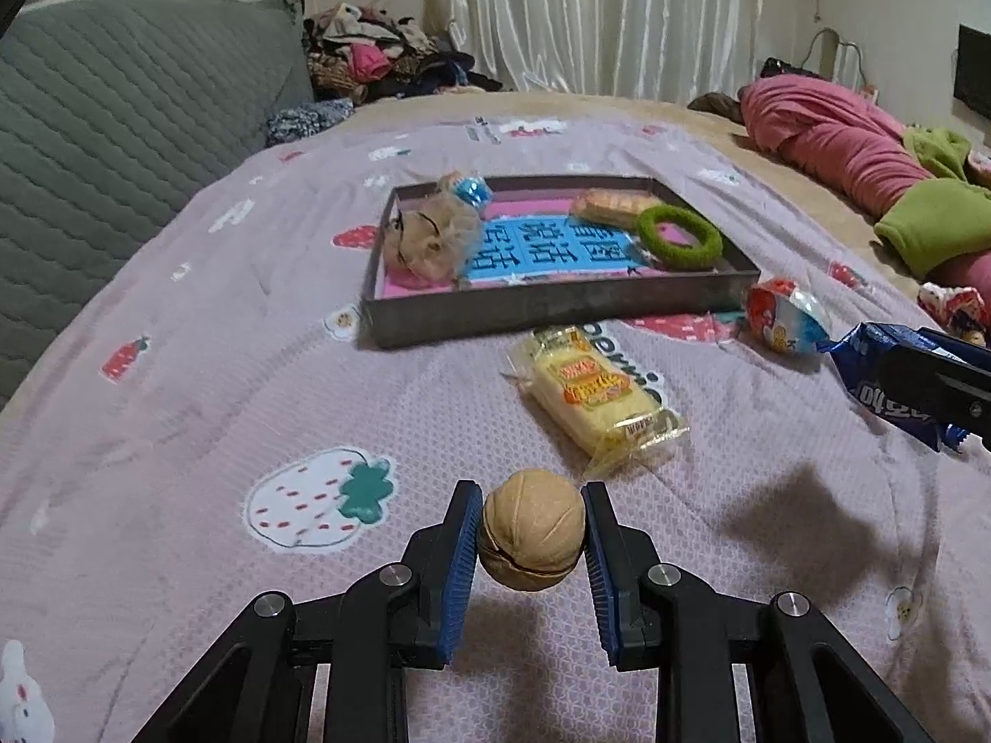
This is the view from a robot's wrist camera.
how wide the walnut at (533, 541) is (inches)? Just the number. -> 1.0
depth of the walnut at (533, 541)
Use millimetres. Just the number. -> 96
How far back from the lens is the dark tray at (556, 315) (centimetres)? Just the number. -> 29.4
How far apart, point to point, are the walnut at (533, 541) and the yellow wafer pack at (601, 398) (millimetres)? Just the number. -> 115
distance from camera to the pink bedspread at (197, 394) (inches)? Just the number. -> 8.6
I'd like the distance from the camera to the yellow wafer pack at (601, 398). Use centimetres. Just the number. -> 20.3
